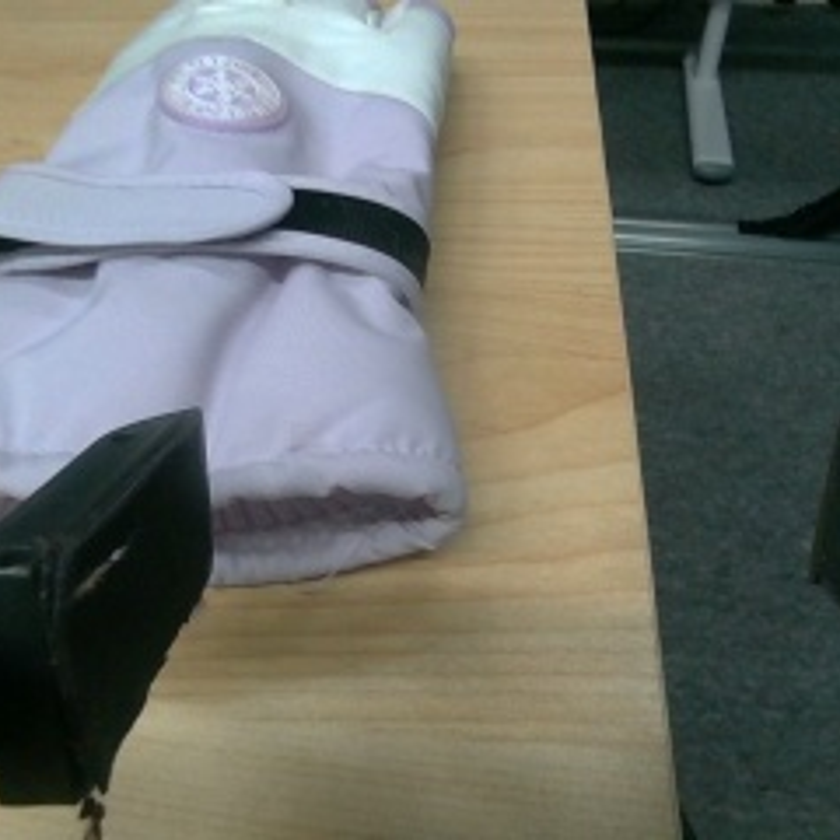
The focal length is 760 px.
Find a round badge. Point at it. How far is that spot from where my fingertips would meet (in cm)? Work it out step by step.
Where the fingertips would meet: at (496, 463), depth ≈ 11.2 cm
Round badge: at (222, 89), depth ≈ 18.0 cm
Ahead = object depth − fingertip depth = 18.0 − 11.2 = 6.8 cm
Right of the fingertips ≈ -6.0 cm
Down from the fingertips ≈ -8.5 cm
Total distance = √(ahead² + right² + down²) = √(6.8² + (-6.0)² + (-8.5)²) = 12.4 cm
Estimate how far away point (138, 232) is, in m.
0.147
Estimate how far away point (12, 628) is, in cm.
6.2
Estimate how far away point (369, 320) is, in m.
0.143
